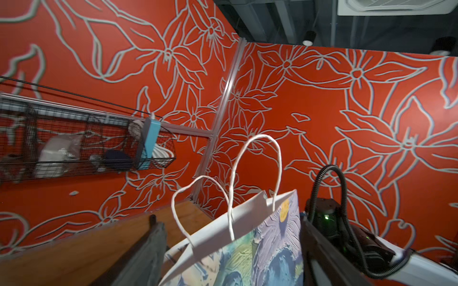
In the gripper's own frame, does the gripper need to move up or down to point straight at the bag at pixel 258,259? The gripper should go down.
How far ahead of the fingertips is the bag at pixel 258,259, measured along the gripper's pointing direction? Around 30 millimeters to go.
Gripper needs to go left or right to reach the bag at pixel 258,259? Right, I think.
